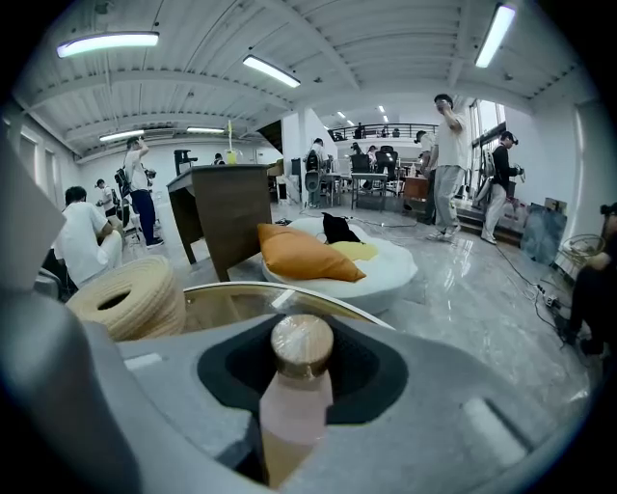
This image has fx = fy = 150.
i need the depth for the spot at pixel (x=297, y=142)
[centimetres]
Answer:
390.2 centimetres
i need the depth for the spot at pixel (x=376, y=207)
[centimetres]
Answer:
298.4 centimetres
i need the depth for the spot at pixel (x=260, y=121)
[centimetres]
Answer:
375.3 centimetres
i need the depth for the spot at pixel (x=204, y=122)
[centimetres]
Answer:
307.4 centimetres
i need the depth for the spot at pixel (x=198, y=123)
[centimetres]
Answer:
304.5 centimetres
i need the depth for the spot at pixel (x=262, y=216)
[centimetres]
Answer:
92.8 centimetres
